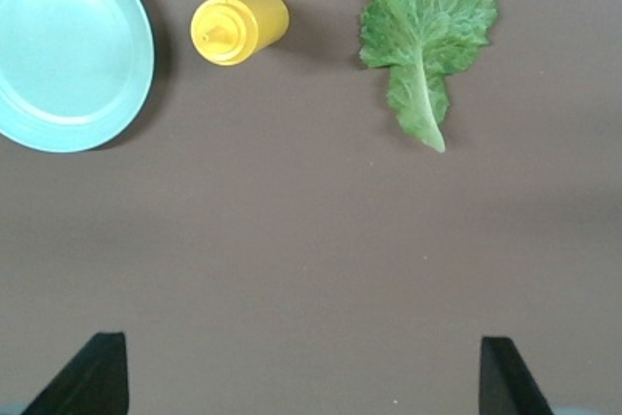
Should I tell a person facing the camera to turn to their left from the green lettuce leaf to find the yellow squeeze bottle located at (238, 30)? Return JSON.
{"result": "no"}
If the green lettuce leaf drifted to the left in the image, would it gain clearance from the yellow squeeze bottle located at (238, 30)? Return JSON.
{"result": "no"}
